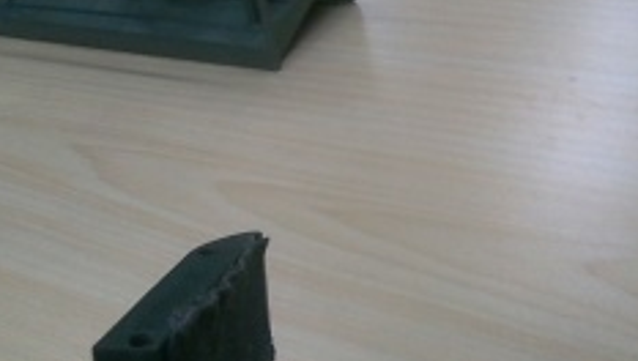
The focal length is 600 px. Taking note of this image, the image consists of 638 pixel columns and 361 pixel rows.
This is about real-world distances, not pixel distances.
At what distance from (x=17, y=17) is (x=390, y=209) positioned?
1.002ft

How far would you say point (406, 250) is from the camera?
197 mm

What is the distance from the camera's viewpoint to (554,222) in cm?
19.1

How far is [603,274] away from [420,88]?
13.6 centimetres

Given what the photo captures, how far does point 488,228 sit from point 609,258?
1.60 inches

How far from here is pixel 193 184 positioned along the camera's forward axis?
25.3cm

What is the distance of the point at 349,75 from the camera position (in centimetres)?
30.1

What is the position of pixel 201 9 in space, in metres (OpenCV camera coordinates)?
(-0.062, -0.093, 0.349)

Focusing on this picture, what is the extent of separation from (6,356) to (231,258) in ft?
0.478

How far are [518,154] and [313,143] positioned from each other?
8.6 cm

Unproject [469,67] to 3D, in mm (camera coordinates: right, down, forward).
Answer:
(73, -55, 285)

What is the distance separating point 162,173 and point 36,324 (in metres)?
0.080

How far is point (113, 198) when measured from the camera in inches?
10.07

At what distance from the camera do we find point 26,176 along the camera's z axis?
283 mm

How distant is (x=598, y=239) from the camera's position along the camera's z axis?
181 mm

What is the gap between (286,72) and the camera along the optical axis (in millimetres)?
316

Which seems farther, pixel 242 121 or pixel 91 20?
pixel 91 20

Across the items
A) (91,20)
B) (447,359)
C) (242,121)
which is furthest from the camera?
(91,20)

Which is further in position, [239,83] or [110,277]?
[239,83]

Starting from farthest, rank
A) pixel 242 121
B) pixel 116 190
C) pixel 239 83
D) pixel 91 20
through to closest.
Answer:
pixel 91 20 > pixel 239 83 > pixel 242 121 > pixel 116 190

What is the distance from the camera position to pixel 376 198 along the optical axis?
0.221 metres

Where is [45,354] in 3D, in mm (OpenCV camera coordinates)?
(-84, 55, 196)

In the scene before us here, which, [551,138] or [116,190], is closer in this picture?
[551,138]
